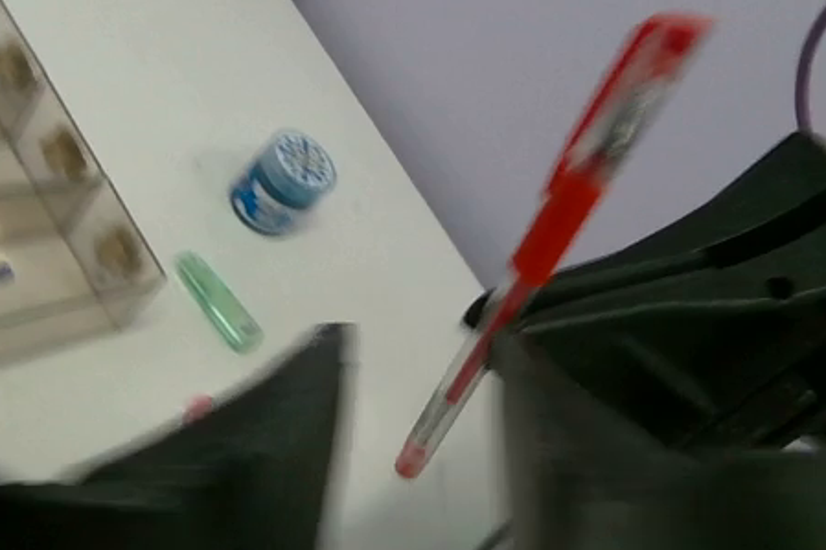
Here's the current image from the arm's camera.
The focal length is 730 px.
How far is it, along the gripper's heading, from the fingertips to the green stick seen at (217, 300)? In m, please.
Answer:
about 0.235 meters
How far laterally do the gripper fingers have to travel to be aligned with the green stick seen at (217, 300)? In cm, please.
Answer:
left: 16.6 centimeters
